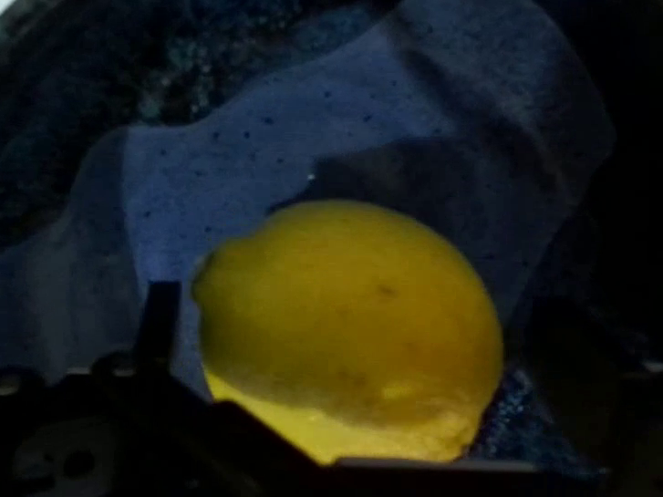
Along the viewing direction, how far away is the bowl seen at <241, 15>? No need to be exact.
Its depth is about 15 cm.

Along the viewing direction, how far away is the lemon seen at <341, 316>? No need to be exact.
Its depth is about 15 cm.

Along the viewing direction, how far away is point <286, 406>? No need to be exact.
Its depth is about 15 cm.

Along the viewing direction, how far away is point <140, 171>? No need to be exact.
Its depth is about 17 cm.

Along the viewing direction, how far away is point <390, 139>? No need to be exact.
Its depth is about 19 cm.

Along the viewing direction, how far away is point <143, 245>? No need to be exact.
Its depth is about 18 cm.

